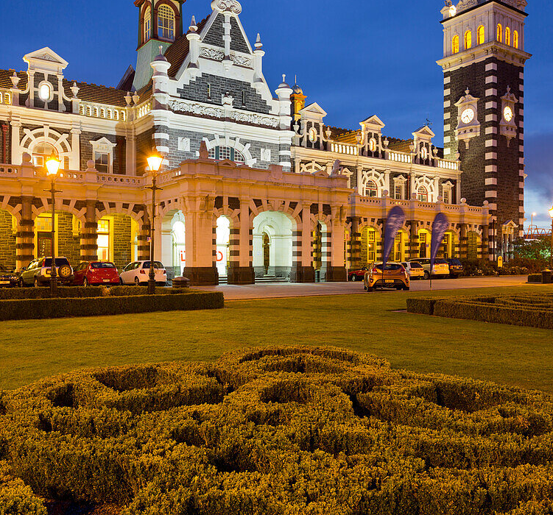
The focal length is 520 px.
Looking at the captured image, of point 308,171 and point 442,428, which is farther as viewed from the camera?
point 308,171

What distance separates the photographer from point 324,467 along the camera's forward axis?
169 inches

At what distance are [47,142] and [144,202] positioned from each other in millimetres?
8275

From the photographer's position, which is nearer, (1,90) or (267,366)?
(267,366)

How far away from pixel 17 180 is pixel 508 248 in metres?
49.9

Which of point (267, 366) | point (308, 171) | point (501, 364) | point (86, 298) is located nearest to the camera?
point (267, 366)

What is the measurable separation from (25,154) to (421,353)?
1153 inches

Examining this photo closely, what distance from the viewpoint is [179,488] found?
12.8 feet

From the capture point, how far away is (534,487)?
4.11 metres

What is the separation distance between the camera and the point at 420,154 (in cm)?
5685

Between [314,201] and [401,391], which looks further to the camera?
[314,201]

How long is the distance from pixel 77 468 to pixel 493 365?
25.8 feet

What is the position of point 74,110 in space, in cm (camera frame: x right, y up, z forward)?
(-1492, 1085, 3685)

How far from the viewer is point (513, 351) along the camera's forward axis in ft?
37.8

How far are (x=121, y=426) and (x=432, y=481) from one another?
2.99 meters

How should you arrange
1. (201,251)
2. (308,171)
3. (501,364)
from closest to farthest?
(501,364), (201,251), (308,171)

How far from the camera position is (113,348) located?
11.0 meters

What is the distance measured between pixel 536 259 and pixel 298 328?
176ft

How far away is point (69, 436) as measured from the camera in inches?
191

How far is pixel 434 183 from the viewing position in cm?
5793

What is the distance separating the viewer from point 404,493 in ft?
13.0

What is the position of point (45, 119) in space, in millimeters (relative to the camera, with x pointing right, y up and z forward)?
(-16514, 9847, 35503)

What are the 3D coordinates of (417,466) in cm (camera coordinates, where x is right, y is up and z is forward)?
(110, -163, 435)
